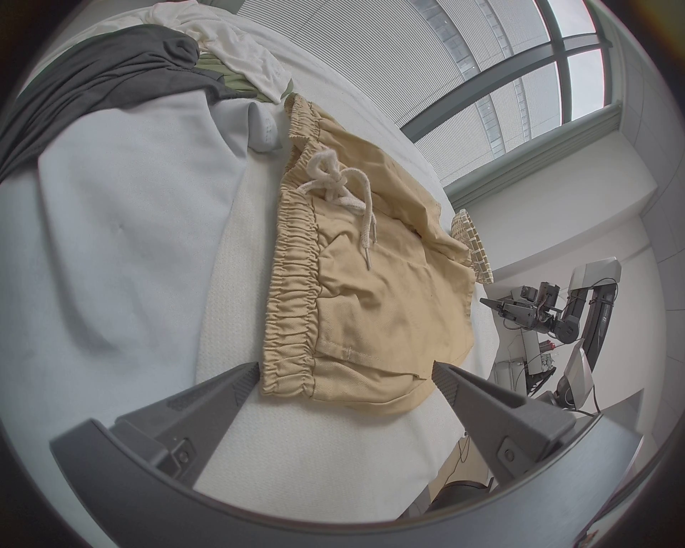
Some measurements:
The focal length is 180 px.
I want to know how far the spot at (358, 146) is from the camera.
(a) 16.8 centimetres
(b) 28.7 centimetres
(a) 16.8 centimetres

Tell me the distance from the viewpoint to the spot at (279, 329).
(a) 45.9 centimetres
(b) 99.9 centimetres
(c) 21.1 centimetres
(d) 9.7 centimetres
(d) 9.7 centimetres

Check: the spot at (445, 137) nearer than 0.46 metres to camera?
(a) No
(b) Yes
(a) No

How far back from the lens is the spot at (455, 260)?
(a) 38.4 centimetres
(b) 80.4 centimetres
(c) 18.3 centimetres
(a) 38.4 centimetres

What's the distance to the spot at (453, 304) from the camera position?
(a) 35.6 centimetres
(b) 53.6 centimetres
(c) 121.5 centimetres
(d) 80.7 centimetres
(a) 35.6 centimetres

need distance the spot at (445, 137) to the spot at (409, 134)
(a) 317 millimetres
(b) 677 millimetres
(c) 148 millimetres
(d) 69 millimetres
(a) 317 millimetres

